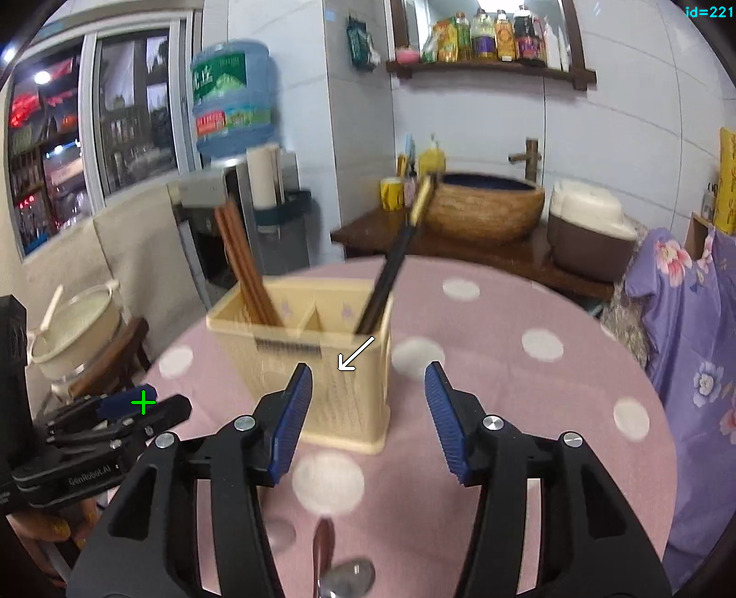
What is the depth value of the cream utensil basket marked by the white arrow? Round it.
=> About 19 centimeters.
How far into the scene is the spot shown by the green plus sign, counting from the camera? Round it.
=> Depth: 16 centimeters.
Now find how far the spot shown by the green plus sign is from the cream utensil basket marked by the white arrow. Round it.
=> Around 17 centimeters, point to point.
